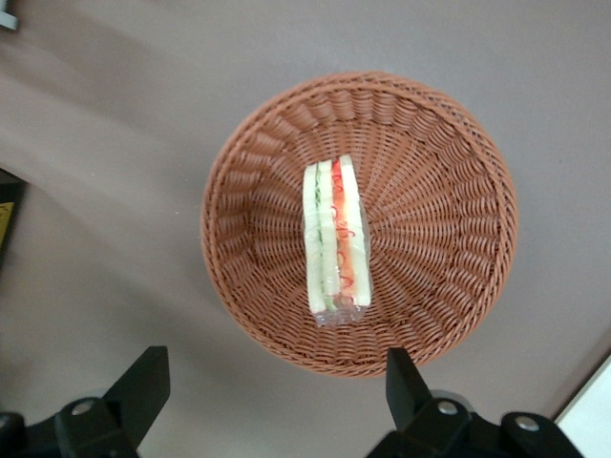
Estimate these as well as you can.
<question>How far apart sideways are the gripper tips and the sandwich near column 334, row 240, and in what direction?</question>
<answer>About 3.5 cm to the right.</answer>
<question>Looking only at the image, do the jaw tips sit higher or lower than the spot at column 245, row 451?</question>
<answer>In the image, the jaw tips appear higher than the spot at column 245, row 451.</answer>
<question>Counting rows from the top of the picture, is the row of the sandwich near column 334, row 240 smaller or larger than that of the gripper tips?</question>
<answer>The row number is smaller for the sandwich near column 334, row 240.</answer>
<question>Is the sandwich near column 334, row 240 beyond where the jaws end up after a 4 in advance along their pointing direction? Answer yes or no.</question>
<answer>Yes</answer>
